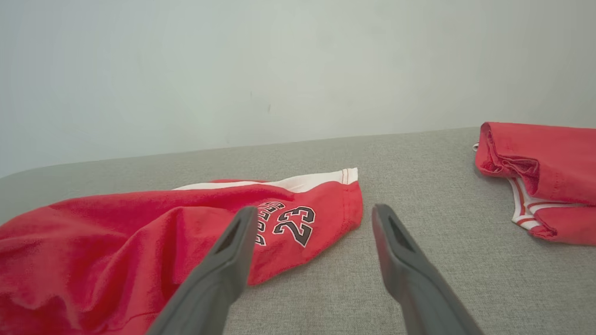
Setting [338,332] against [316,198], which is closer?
[338,332]

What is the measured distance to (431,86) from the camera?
563mm

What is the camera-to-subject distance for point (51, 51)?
678 millimetres

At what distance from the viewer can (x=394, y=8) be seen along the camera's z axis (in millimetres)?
511

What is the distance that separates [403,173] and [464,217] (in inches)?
3.43

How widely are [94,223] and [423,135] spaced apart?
0.38 metres

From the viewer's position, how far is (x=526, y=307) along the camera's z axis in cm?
16.2

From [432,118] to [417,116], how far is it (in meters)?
0.03

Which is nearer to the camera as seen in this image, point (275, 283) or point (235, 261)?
point (235, 261)

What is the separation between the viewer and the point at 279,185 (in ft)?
0.98

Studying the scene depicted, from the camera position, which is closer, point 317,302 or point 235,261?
point 235,261

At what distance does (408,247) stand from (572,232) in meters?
0.19

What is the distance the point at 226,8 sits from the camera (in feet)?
1.86

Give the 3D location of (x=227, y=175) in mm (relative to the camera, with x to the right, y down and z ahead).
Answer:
(-86, 11, 364)

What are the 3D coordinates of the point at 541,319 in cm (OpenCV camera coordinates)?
(14.7, 9.2, 15.4)

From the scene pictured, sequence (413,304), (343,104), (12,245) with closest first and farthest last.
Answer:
1. (413,304)
2. (12,245)
3. (343,104)

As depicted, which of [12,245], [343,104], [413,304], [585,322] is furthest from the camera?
[343,104]

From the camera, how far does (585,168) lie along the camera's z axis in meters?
0.22

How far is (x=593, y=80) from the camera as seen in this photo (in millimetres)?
496

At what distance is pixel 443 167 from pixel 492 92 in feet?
1.19

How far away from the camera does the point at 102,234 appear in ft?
0.71

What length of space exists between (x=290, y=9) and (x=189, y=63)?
0.24 m

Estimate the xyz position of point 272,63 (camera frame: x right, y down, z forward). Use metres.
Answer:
(-0.050, -0.209, 0.602)
